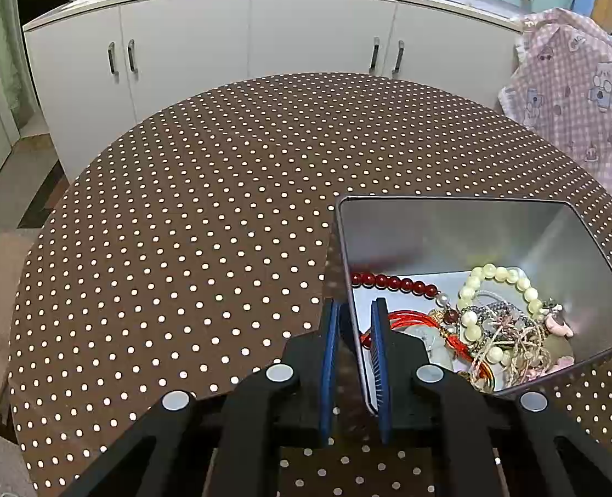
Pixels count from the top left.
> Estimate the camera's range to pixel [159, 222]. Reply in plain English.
The range from the camera to pixel [159, 222] is 0.216 m.
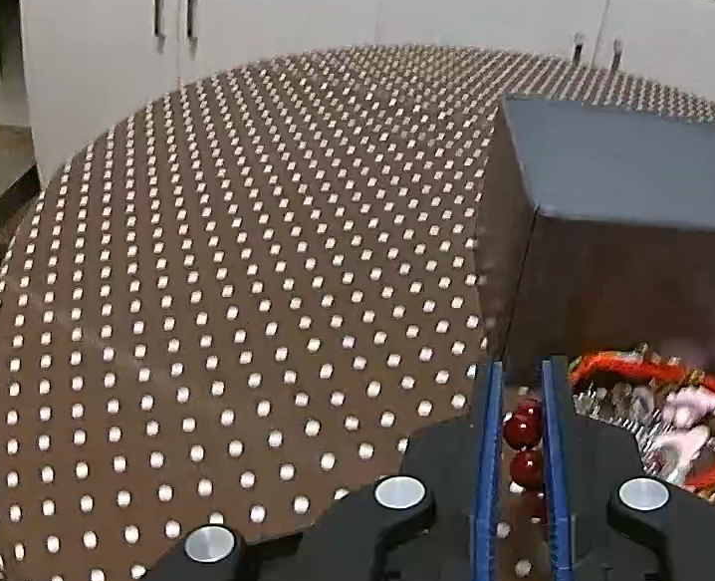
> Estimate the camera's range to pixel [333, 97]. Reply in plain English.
The range from the camera to pixel [333, 97] is 0.386 m.
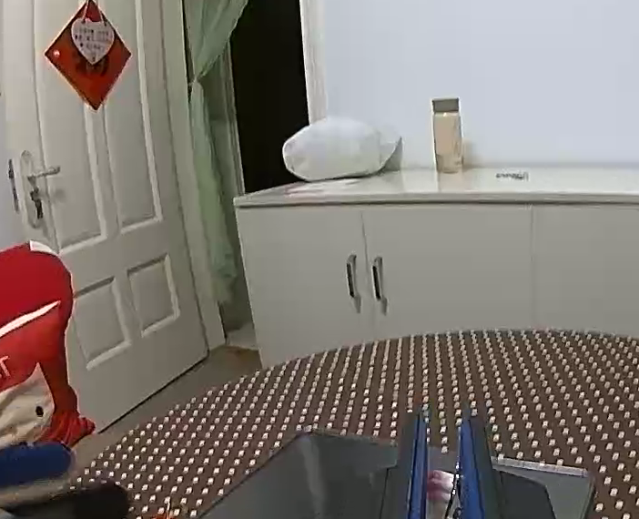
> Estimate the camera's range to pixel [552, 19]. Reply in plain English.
The range from the camera to pixel [552, 19] is 1.246 m.
